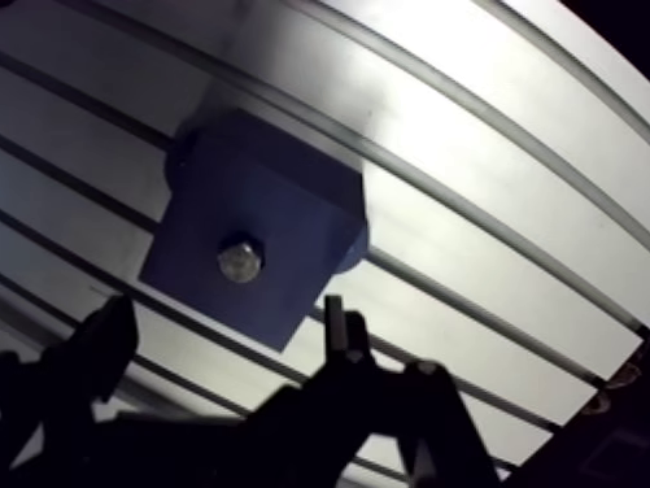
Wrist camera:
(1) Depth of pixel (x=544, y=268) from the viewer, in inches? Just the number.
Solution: 11.0
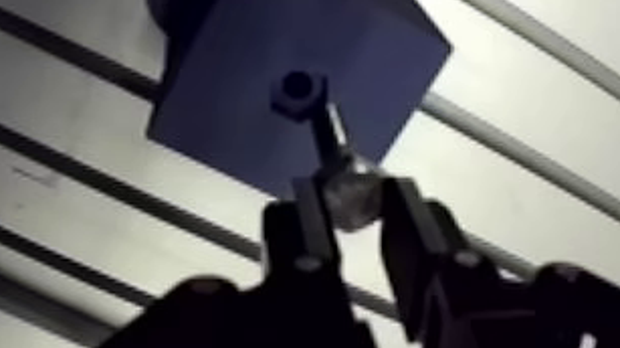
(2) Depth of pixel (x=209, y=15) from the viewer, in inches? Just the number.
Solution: 9.2
